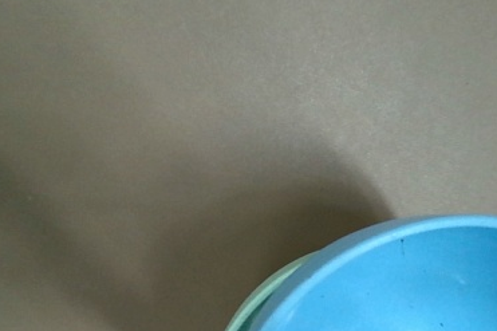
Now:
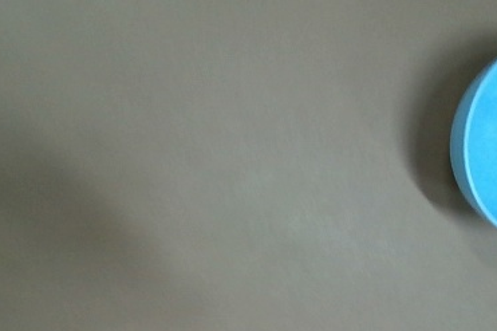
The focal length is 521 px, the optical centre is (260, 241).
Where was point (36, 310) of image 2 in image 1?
out of view
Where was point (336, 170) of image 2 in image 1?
out of view
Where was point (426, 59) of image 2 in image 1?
out of view
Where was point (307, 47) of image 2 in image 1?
out of view
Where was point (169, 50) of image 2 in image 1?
out of view
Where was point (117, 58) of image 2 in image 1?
out of view
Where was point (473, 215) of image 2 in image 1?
out of view
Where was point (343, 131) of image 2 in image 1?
out of view
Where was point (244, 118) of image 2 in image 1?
out of view
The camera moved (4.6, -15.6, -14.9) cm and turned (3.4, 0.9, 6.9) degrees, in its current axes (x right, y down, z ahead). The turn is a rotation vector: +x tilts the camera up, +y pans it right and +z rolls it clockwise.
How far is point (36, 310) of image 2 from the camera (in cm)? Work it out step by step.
Match in image 1: out of view, so can't triangulate
Depth ≈ 34.8 cm
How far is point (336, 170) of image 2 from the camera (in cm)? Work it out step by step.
Match in image 1: out of view, so can't triangulate
Depth ≈ 36.6 cm
